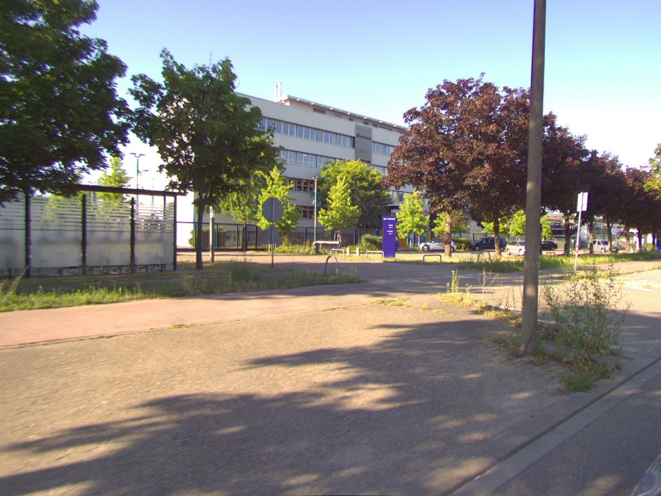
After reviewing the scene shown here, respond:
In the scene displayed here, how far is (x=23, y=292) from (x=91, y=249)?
6.59 m

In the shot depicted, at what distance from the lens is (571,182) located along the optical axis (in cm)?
3022

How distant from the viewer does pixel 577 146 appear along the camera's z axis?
36.4 metres

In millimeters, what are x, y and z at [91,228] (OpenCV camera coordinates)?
(-8230, -656, 14558)

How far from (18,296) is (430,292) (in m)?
8.44

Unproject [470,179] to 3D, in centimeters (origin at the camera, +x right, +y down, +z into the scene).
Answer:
(812, -382, 2329)

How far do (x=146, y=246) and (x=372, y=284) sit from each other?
9.22m

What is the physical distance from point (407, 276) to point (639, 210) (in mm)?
45772

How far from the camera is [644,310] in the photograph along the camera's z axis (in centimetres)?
863

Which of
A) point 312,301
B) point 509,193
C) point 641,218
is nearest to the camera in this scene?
point 312,301

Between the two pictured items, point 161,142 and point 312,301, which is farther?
point 161,142

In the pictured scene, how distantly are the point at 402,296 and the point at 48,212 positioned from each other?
11929mm

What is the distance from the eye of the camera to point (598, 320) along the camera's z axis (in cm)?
754

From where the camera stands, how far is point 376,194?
5423cm

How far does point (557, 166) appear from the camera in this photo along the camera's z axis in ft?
109

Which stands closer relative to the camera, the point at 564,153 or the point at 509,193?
the point at 509,193

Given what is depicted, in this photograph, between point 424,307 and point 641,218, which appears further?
point 641,218

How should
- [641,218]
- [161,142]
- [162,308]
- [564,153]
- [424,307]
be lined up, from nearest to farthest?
1. [162,308]
2. [424,307]
3. [161,142]
4. [564,153]
5. [641,218]

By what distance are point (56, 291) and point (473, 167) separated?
20978 millimetres

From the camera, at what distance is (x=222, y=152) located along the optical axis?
1401 cm

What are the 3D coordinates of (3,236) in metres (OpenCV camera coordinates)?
(-10.11, -0.35, 13.18)

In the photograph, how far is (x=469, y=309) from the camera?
26.1 ft

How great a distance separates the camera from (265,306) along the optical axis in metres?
7.99
